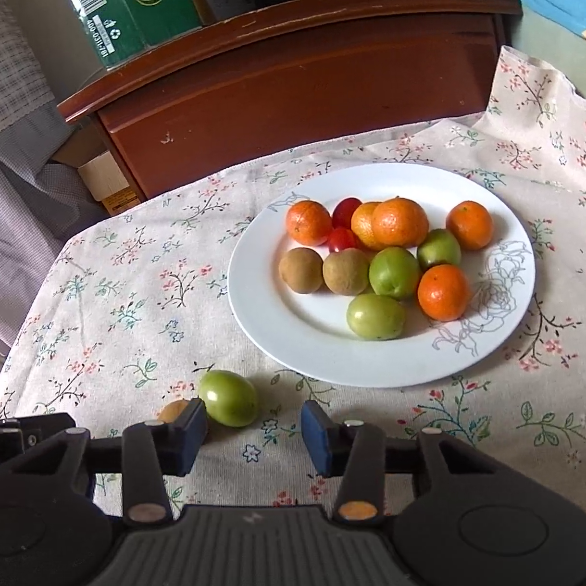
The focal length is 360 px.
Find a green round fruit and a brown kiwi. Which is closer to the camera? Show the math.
Green round fruit: at (228, 395), depth ~ 17.3 cm
Brown kiwi: at (300, 268), depth ~ 20.6 cm
Compare the depths: 17.3 < 20.6
Answer: green round fruit
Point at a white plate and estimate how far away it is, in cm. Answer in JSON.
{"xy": [305, 332], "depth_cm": 19.6}
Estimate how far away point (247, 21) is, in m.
0.226
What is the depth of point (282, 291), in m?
0.226
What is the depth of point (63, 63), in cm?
53.2
